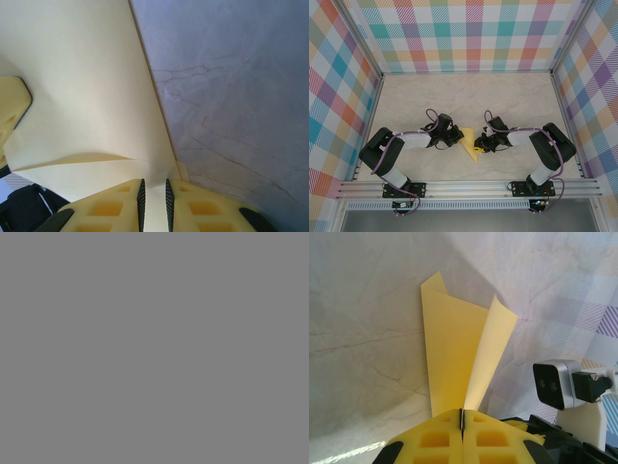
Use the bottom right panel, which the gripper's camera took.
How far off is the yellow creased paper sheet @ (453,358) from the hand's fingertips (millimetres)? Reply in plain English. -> The separation between the fingertips and the yellow creased paper sheet @ (453,358) measures 37 millimetres.
